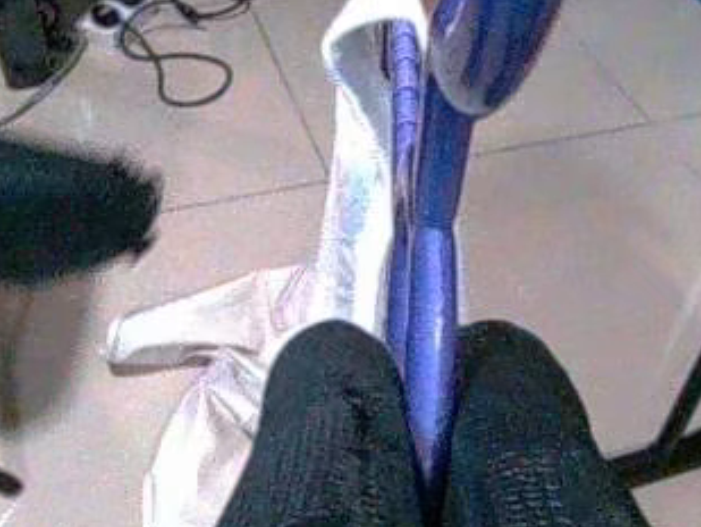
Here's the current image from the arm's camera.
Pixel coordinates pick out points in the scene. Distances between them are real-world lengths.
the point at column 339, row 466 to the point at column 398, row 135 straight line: 2.3 in
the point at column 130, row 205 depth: 4.8 in
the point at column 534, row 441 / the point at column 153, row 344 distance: 40.4 in
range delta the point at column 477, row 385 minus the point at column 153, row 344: -38.8 in
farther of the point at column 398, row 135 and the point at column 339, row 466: The point at column 398, row 135
